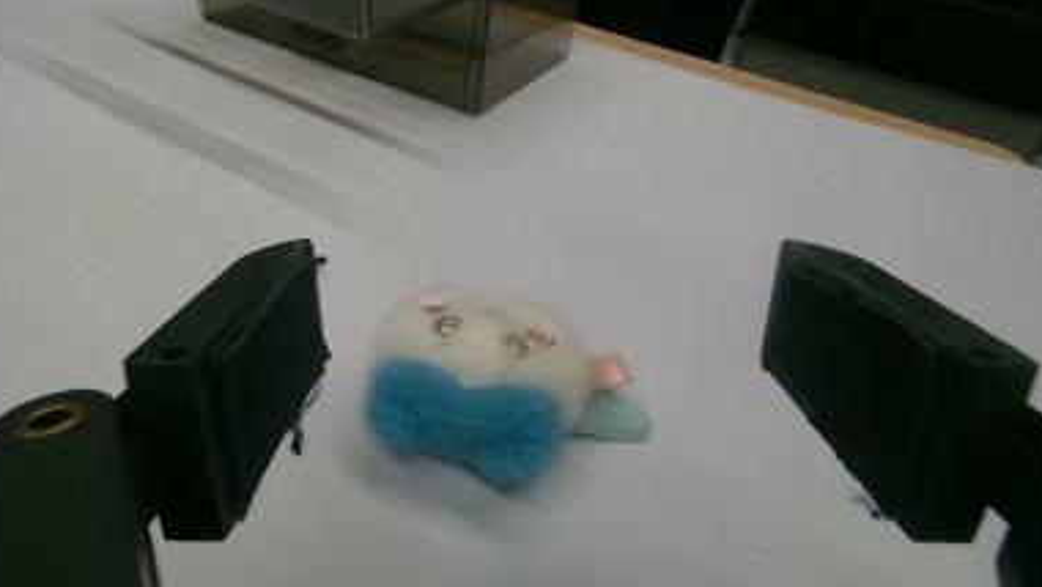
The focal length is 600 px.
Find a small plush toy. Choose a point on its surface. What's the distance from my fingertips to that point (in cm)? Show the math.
Where the fingertips would meet: pixel (542, 292), depth ≈ 11.2 cm
Small plush toy: pixel (489, 385), depth ≈ 16.4 cm
Forward = object depth - fingertip depth = 16.4 - 11.2 = 5.2 cm
Right of the fingertips ≈ -1.0 cm
Down from the fingertips ≈ 2.9 cm
Straight-line distance = √(forward² + right² + down²) = √(5.2² + (-1.0)² + 2.9²) = 6.0 cm
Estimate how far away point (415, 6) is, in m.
0.270
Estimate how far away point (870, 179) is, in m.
0.344
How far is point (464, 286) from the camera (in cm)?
23.5
